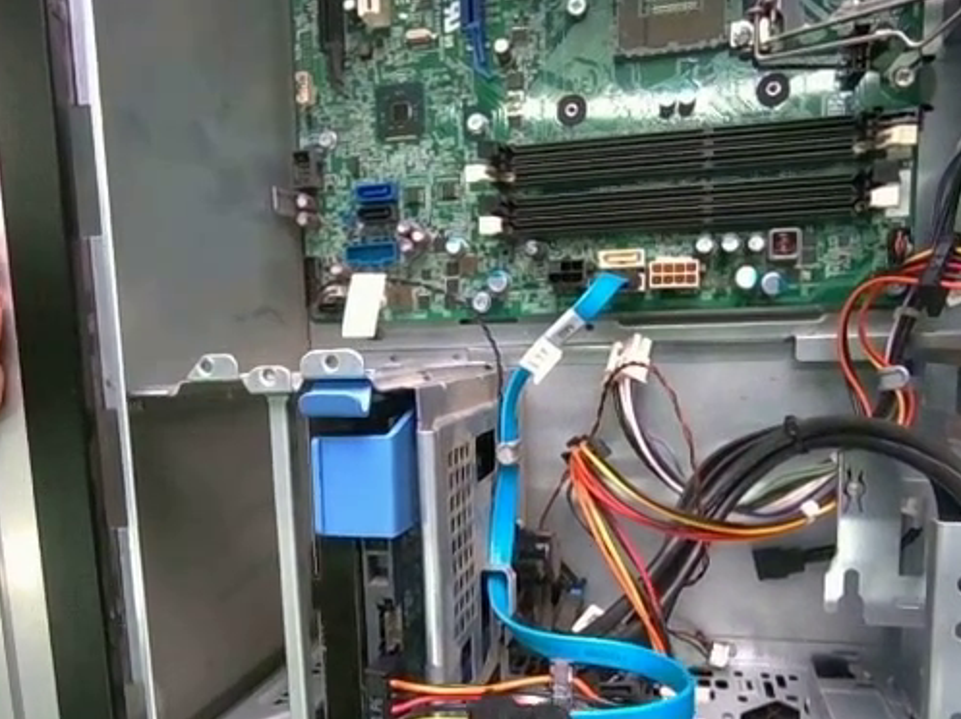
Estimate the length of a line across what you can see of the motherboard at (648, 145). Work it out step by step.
Physical size ≈ 23.8 cm
Edge pixels: (300, 145), (915, 145)
Apparent size = 915 − 300 = 615 px
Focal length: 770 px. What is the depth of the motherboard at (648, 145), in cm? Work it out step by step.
Distance from the camera = focal length × physical size ÷ apparent size = 770 × 23.8 ÷ 615 = 29.8 cm
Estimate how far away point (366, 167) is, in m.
0.33
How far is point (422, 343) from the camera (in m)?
0.34
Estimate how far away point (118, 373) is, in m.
0.20
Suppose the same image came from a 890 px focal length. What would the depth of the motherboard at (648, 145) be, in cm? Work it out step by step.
Distance from the camera = focal length × physical size ÷ apparent size = 890 × 23.8 ÷ 615 = 34.4 cm
